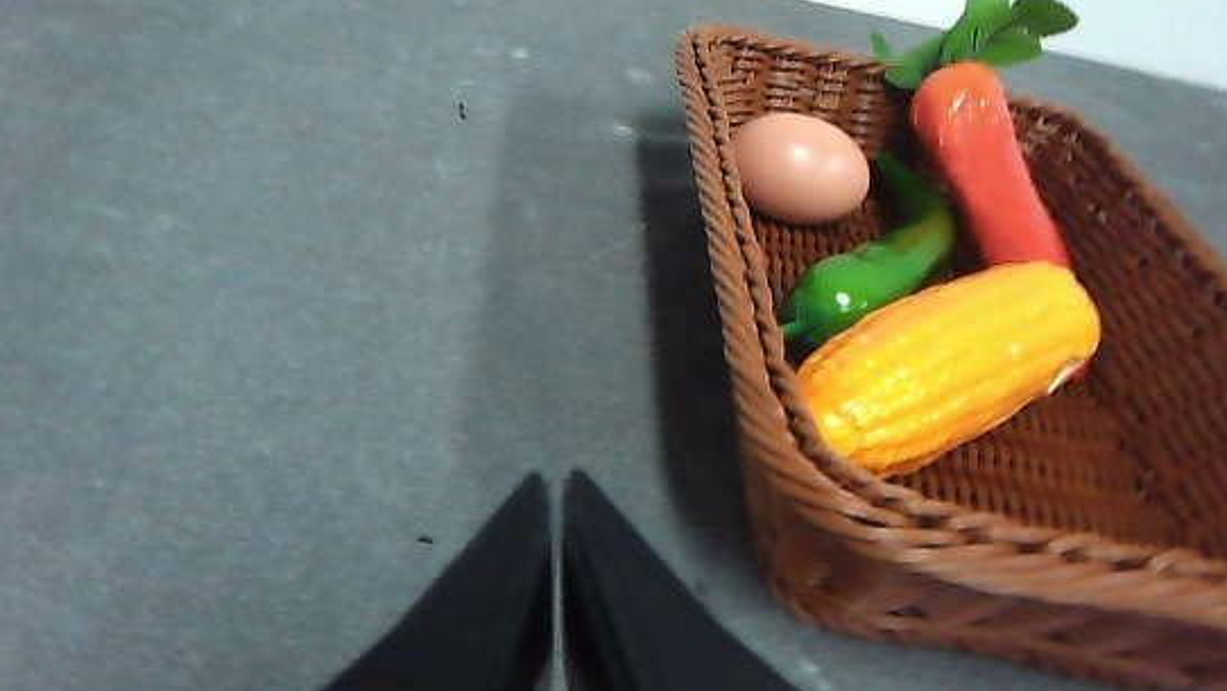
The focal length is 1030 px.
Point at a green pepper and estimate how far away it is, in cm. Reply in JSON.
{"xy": [850, 284], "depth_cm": 34.1}
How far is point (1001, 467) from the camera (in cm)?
32.8
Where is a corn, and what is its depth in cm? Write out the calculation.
Position in the image: (951, 359)
Edges: (917, 293), (988, 427)
Apparent span = sqrt((988 - 917)^2 + (427 - 293)^2) = 152 px
Physical span: about 4.4 cm
Depth = focal length * physical span / apparent span = 1030 * 4.4 / 152 = 29.8 cm
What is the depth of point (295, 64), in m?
0.479
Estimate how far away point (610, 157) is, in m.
0.475
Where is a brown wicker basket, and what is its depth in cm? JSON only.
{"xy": [1087, 540], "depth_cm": 22.4}
